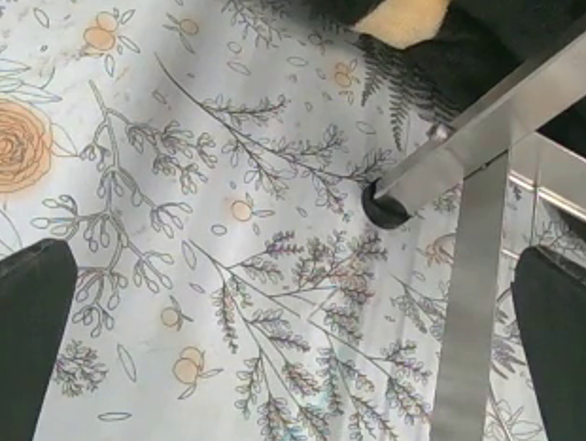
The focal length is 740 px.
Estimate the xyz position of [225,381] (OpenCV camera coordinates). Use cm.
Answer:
(-2.5, 5.9, 27.7)

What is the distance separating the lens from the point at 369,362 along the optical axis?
0.305 meters

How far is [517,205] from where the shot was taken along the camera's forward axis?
14.63 inches

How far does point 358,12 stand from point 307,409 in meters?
0.172

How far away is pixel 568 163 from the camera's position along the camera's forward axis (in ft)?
0.962

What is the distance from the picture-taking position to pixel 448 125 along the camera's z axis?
0.934ft

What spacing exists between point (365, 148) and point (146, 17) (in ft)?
0.382

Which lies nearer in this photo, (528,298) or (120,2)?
(528,298)

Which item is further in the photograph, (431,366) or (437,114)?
(437,114)

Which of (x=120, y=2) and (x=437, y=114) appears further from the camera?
(x=437, y=114)

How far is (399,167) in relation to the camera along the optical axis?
318 mm

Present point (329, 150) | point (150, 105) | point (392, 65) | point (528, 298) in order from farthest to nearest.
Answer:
1. point (392, 65)
2. point (329, 150)
3. point (150, 105)
4. point (528, 298)

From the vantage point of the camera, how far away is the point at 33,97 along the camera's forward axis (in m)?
0.284

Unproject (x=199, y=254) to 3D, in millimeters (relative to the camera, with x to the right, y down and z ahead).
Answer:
(-37, 13, 291)

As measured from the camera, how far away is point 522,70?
0.254 metres

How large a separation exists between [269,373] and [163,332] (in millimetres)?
44

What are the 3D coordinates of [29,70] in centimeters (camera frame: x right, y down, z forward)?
(-10.4, -5.9, 28.8)

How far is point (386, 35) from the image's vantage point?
13.29 inches

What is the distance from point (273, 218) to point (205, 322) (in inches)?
2.17

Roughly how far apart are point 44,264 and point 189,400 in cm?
14.1

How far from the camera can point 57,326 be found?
14.8 centimetres

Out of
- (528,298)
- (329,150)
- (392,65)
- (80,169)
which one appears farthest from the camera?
(392,65)

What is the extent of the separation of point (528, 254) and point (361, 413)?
0.166 meters
